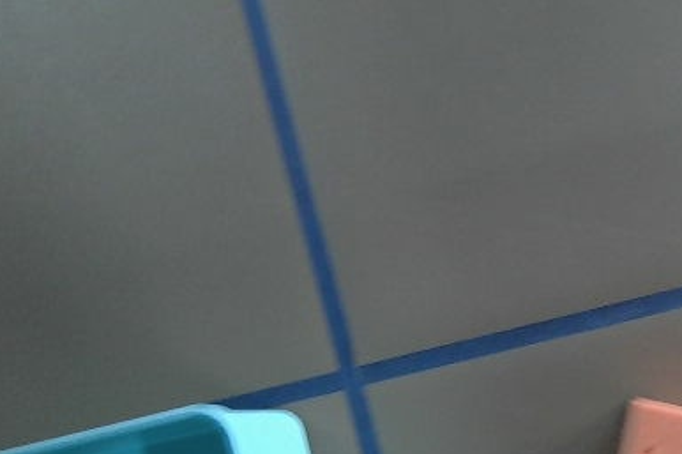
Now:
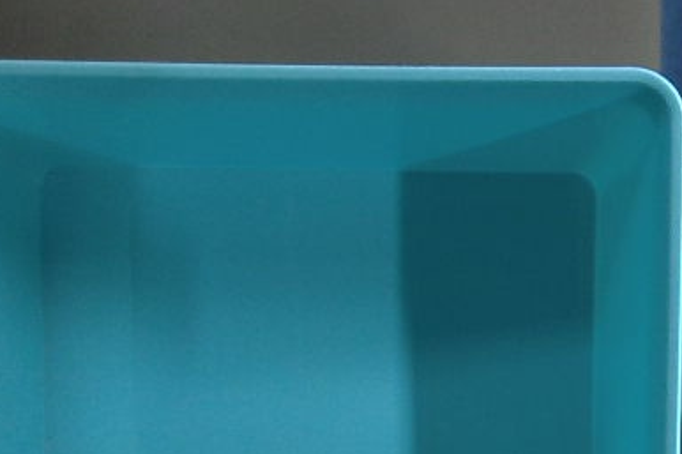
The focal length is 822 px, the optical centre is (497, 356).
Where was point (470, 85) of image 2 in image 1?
[87, 445]
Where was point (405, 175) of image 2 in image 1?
[153, 451]
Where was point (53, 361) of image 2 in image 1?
out of view
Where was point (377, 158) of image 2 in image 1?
[117, 452]
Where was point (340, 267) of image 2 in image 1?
out of view
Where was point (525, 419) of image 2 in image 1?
out of view
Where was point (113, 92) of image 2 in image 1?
out of view
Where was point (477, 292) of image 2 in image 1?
out of view
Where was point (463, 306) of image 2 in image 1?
out of view
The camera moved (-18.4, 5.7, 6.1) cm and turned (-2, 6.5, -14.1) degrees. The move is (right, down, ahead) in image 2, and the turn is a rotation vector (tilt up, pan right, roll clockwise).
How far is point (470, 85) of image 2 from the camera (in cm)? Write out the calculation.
Match in image 1: (87, 445)
Lens distortion: small
Corrected for the turn = (87, 445) rotated by (2, -6.5, 14.1) degrees = (-42, 300)
Shift in x = -42 − 470 = -512 px
Pixels from centre = -42 − 497 = -539 px
Depth = (focal length × move right − pixels from centre × move ahead) ÷ shift = (822 × (-18.4) − (-539) × 6.1) ÷ (-512) = (-15124.8 − (-3287.9)) ÷ (-512) = -11836.9 ÷ (-512) = 23.1 cm
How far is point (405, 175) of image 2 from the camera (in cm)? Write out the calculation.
Match in image 1: (153, 451)
Lens distortion: small
Corrected for the turn = (153, 451) rotated by (2, -6.5, 14.1) degrees = (29, 324)
Shift in x = 29 − 405 = -376 px
Pixels from centre = 29 − 497 = -468 px
Depth = (focal length × move right − pixels from centre × move ahead) ÷ shift = (822 × (-18.4) − (-468) × 6.1) ÷ (-376) = (-15124.8 − (-2854.8)) ÷ (-376) = -12270 ÷ (-376) = 32.6 cm
